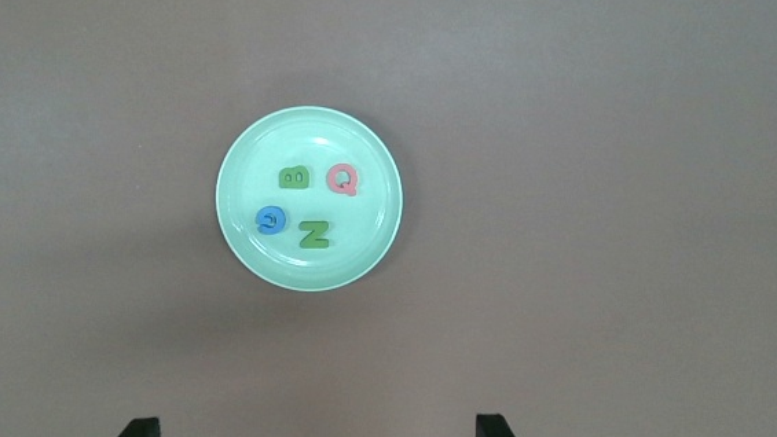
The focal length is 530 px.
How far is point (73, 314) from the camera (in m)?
0.620
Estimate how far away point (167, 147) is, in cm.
58.2
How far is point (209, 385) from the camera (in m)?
0.636
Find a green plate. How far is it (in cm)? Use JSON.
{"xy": [310, 188], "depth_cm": 58.4}
